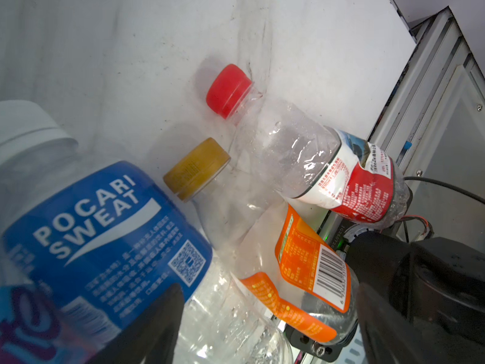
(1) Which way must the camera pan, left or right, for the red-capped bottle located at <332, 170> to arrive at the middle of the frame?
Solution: right
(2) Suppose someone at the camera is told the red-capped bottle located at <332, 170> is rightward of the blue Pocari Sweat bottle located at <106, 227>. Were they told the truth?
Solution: yes
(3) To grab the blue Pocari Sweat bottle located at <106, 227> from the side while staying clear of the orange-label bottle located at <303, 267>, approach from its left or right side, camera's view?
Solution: left
